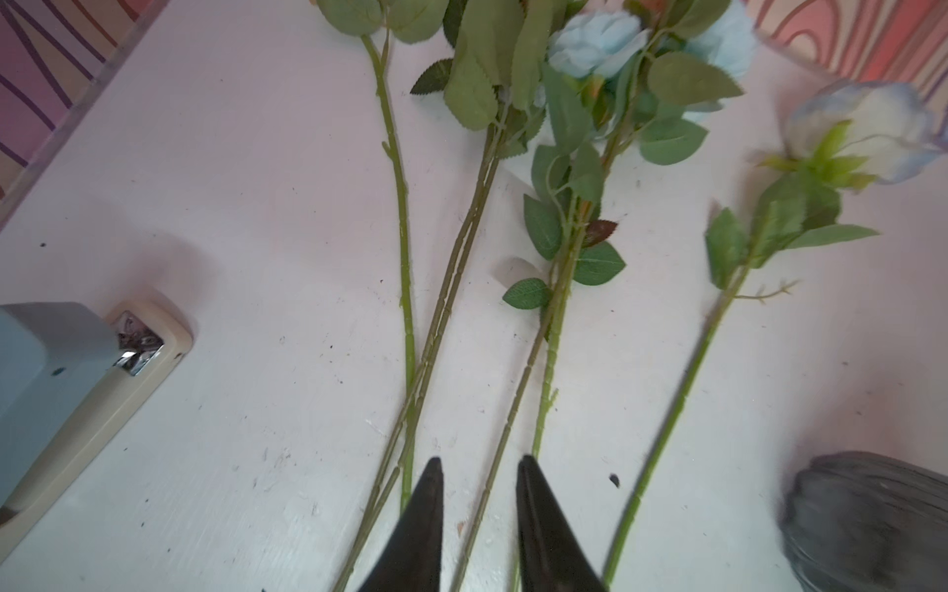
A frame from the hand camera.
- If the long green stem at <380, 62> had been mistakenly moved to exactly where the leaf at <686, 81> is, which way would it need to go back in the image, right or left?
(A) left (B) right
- (A) left
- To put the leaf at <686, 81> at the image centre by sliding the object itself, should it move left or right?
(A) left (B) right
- (A) left
